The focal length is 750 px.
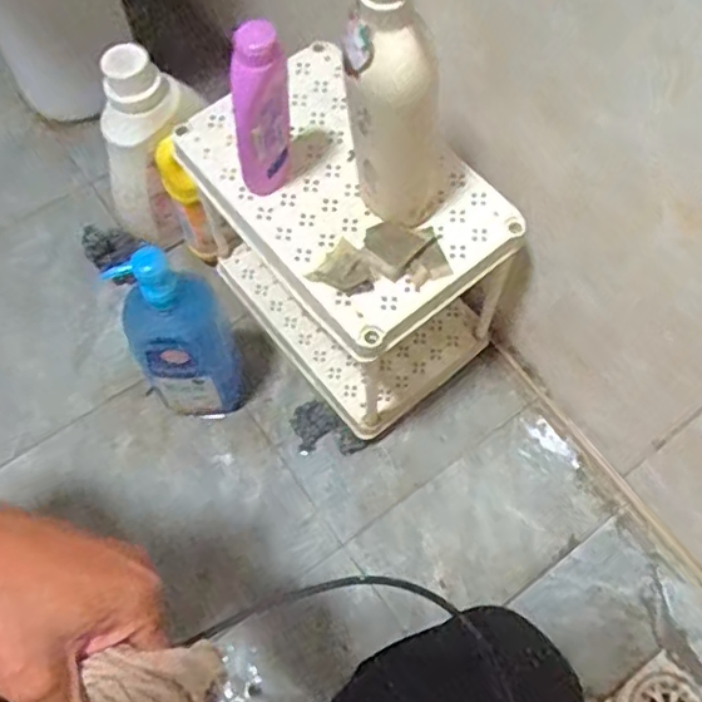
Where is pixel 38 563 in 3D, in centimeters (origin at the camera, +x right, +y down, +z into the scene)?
(-14.6, 9.9, 35.8)

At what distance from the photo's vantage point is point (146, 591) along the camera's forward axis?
15.41 inches

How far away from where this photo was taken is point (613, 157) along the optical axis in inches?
22.15

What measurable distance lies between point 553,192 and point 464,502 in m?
0.387

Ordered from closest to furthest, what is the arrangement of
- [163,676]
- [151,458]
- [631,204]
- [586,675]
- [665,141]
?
[163,676]
[665,141]
[631,204]
[586,675]
[151,458]

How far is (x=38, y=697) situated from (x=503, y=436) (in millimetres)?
635

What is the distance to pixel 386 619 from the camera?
0.813 m

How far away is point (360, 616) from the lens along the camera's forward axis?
2.663 ft

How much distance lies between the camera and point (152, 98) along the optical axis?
2.644 feet

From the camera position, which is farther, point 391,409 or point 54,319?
point 54,319

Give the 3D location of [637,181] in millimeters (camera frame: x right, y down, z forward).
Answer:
(214, -127, 548)

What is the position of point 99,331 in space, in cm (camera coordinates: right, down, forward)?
(-31.6, -2.5, 94.6)

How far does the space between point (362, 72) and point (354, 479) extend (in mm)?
506

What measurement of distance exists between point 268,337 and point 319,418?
119mm

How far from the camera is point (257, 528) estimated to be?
85.4 centimetres

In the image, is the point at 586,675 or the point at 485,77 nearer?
the point at 485,77

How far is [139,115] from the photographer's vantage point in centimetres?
81.6

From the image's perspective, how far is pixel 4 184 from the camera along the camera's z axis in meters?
1.057

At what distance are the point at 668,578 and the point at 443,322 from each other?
1.243 feet

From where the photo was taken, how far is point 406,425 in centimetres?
90.0

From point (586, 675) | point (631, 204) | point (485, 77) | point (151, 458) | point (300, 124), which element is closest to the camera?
point (631, 204)

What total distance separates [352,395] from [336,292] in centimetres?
24.0

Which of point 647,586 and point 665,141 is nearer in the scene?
point 665,141
